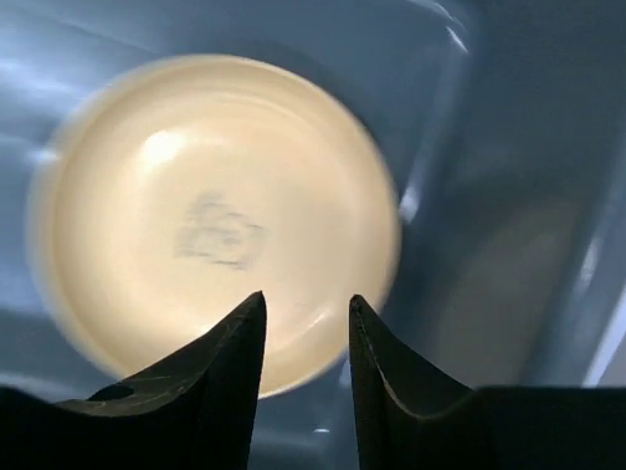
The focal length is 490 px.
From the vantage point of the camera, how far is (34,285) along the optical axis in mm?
294

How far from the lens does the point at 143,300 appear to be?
0.961ft

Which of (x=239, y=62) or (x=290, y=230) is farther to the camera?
(x=290, y=230)

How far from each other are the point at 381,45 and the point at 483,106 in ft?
0.23

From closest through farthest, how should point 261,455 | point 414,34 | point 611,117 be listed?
point 611,117, point 414,34, point 261,455

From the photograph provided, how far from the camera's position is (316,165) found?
0.29 metres

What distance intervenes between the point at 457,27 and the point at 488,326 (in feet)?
0.60

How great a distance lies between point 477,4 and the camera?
281 mm

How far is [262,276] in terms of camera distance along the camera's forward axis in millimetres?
303

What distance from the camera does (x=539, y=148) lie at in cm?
22.7

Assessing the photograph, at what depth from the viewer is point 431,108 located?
30.5 cm

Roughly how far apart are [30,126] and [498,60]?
0.872 ft

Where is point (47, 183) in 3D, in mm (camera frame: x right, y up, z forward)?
(-141, 27, 260)

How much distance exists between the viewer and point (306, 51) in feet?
0.95

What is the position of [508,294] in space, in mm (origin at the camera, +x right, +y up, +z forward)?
(91, -27, 223)

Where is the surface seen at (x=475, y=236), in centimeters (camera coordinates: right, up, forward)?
(8.8, -0.1, 26.3)

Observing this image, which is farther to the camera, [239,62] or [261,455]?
[261,455]

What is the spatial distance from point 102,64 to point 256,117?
0.296 feet

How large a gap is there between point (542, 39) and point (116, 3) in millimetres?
224

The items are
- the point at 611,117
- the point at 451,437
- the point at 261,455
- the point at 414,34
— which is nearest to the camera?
the point at 451,437

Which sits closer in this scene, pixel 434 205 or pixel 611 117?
pixel 611 117

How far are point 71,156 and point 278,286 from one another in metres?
0.14

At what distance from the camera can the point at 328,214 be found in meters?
0.30
